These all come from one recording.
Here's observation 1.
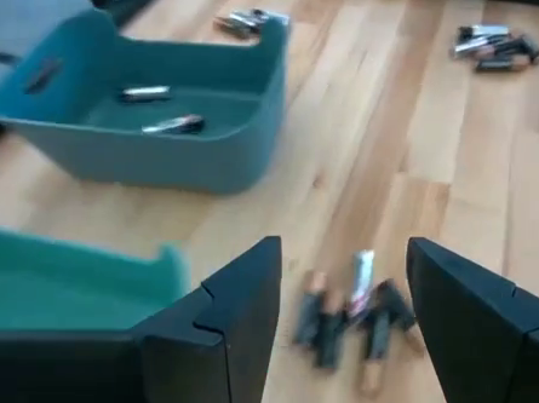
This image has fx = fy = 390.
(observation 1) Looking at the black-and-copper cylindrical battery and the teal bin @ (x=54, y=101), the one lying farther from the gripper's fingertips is the teal bin.
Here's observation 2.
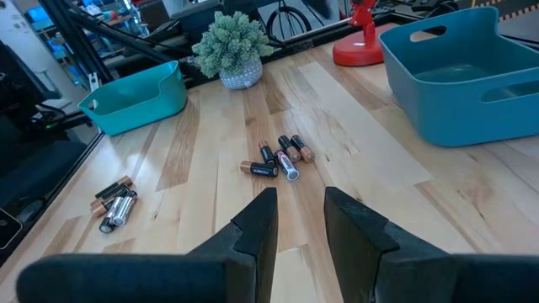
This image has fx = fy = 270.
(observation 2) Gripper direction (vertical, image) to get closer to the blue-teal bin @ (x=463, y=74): up.
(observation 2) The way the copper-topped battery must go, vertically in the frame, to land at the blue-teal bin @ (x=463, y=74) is up.
